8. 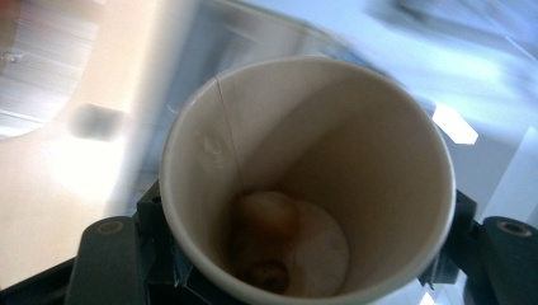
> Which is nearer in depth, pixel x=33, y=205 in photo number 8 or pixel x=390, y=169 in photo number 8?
pixel x=390, y=169 in photo number 8
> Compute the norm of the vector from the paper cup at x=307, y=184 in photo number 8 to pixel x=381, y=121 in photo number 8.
2.8 in
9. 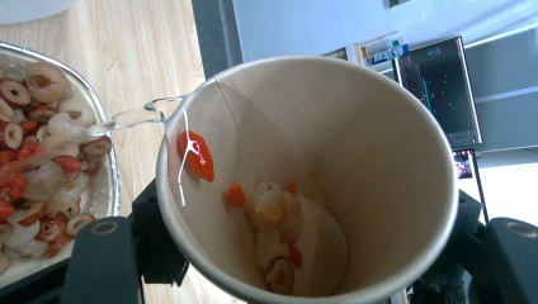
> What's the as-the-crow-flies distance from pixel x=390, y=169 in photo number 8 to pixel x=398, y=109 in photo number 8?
0.8 in
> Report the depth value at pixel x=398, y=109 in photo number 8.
3.4 in
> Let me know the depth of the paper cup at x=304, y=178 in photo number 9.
5.4 in
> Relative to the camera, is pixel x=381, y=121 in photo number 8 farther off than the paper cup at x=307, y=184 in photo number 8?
no
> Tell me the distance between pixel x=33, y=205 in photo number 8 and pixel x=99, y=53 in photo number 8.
7.9 in
